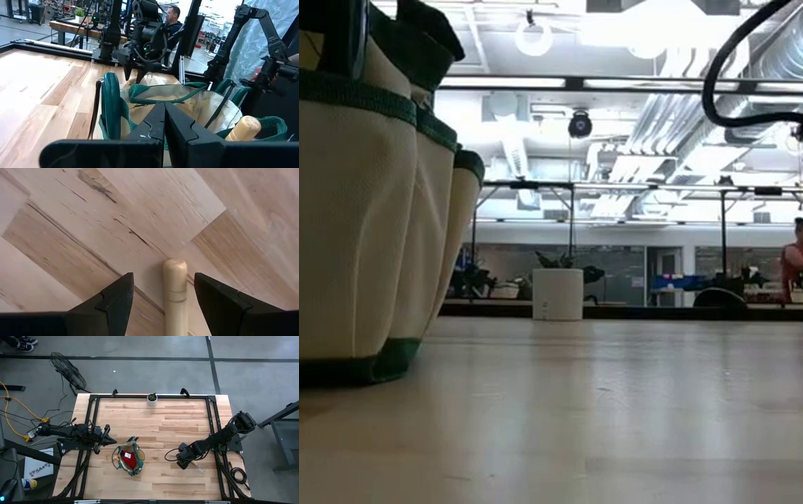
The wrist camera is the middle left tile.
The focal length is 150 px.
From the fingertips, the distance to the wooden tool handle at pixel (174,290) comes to 1.0 centimetres.
